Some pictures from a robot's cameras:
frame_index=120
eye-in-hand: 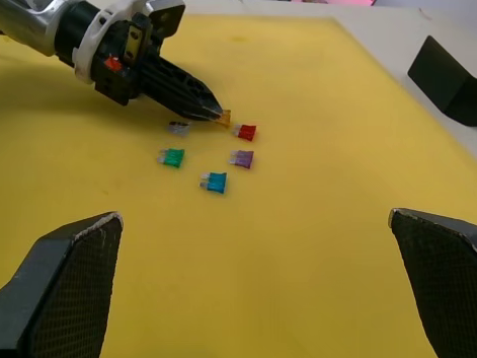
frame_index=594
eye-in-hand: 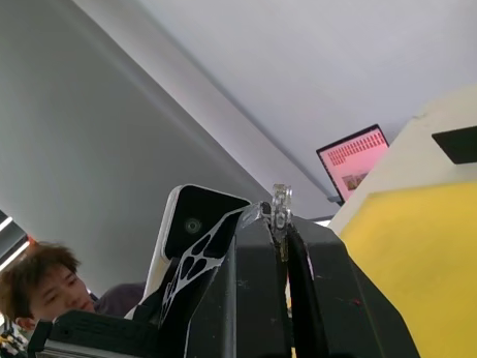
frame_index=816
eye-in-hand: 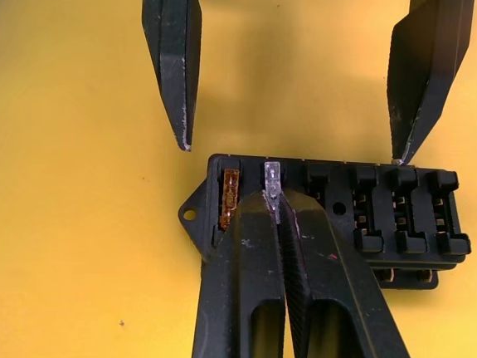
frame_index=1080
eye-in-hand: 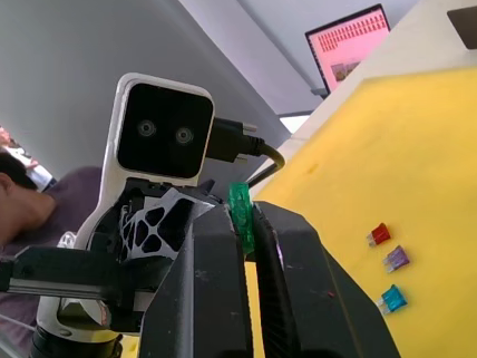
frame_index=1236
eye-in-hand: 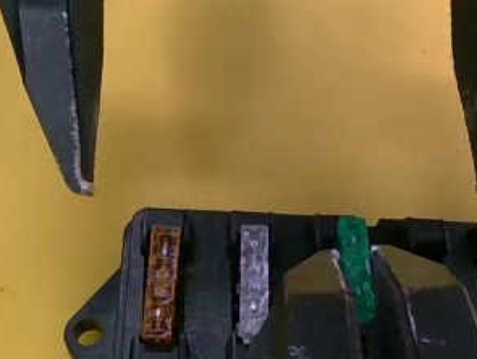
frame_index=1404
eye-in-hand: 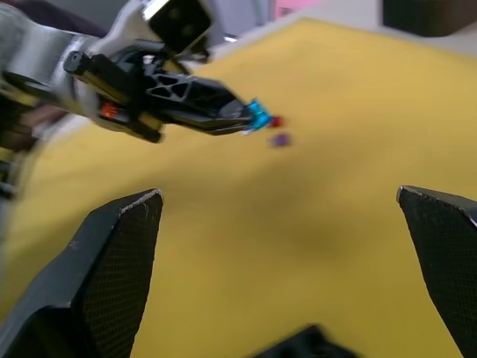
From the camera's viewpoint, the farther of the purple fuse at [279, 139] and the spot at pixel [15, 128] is the purple fuse at [279, 139].
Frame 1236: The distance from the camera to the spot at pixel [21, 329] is 13.1 cm.
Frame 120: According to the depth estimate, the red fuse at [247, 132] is 35.8 cm from the camera.
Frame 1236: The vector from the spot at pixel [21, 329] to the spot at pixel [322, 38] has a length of 11.0 cm.
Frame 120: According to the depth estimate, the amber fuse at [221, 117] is 36.1 cm from the camera.
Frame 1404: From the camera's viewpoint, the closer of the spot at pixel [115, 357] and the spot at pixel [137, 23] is the spot at pixel [115, 357].
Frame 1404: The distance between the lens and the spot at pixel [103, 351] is 6.4 cm.
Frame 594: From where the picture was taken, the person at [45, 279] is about 95.2 cm away.
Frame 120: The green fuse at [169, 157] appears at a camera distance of 31.0 cm.
